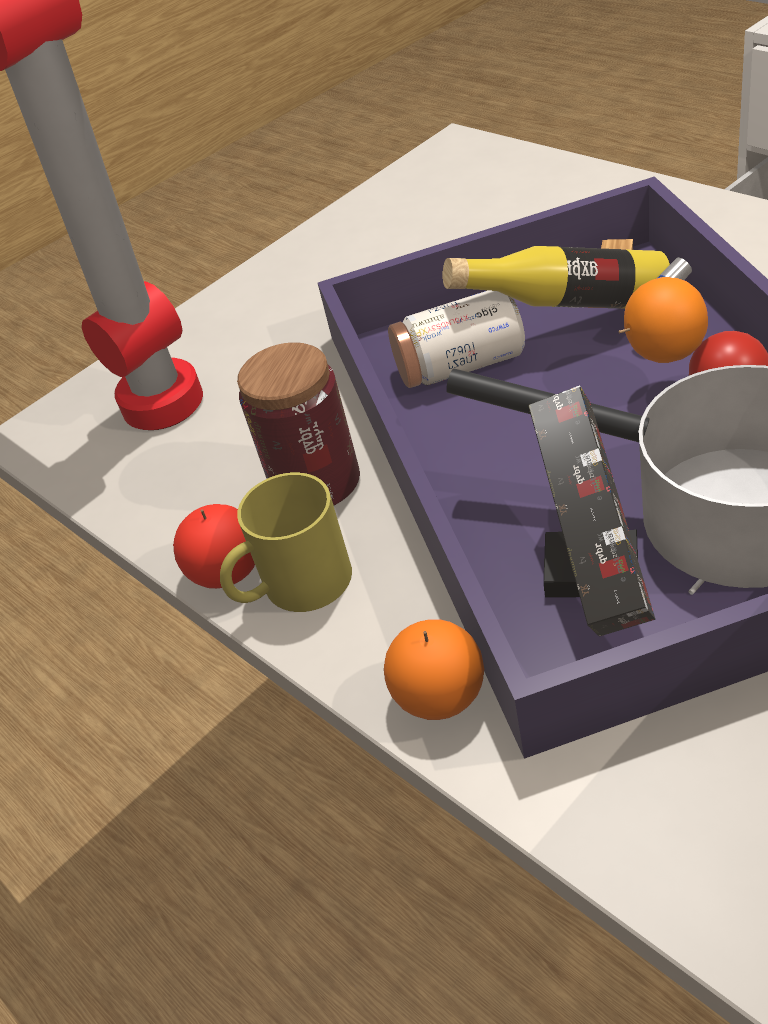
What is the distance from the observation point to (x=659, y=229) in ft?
3.963

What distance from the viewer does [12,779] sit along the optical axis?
186.1cm

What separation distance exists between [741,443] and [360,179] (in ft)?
8.037

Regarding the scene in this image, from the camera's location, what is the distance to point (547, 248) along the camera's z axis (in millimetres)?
1072

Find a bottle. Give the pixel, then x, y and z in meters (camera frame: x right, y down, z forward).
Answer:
(560,275), at (0.175, -0.235, 1.063)

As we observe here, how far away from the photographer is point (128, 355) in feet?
3.569

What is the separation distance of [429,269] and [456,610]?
451mm

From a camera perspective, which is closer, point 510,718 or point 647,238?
point 510,718

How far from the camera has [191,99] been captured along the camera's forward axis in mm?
3368

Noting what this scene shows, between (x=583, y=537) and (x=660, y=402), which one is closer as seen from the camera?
(x=583, y=537)

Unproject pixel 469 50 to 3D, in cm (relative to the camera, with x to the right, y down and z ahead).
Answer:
(29.7, -160.4, 372.6)

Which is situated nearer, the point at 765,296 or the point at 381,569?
the point at 381,569

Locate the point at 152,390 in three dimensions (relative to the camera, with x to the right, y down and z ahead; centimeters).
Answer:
(-24.8, -13.0, 114.6)

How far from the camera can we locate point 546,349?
3.730 ft

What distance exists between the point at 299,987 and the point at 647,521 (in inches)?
37.92

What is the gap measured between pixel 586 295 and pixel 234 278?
1.607 feet

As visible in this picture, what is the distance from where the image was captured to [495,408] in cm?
108.3

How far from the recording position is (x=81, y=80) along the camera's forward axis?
3.105 metres
